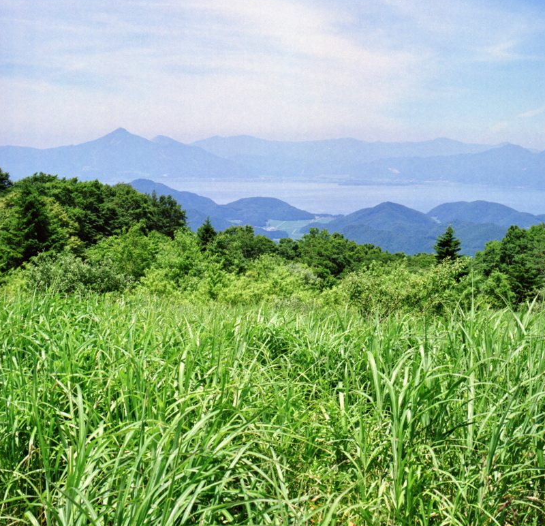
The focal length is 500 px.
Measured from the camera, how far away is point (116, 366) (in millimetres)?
2745

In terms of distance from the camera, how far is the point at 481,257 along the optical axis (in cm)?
5157

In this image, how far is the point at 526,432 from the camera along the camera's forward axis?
210 cm

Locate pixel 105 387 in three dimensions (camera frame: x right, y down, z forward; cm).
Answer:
(-85, 63, 261)

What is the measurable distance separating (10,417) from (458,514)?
1944mm

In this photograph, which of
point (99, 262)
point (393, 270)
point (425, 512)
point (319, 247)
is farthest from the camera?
point (319, 247)

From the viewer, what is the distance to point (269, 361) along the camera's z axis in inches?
122

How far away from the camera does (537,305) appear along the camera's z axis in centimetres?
382

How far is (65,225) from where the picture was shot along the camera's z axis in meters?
49.1

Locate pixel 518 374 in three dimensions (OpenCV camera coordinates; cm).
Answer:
(118, 54, 240)

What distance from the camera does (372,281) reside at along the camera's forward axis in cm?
2075

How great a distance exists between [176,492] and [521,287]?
141ft

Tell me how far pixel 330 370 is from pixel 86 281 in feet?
81.2

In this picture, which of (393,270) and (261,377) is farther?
(393,270)

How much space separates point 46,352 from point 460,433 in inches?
93.7

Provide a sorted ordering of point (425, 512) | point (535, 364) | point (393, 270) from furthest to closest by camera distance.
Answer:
point (393, 270) > point (535, 364) > point (425, 512)

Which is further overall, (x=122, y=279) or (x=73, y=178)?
(x=73, y=178)

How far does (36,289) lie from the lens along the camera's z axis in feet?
14.7

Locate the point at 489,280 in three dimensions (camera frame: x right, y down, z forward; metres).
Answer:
(14.74, 1.19, 33.64)

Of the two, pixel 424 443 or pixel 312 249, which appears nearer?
pixel 424 443

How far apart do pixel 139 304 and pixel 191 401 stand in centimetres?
288

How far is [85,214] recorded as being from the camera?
176 ft

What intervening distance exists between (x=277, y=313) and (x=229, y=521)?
2.41 metres
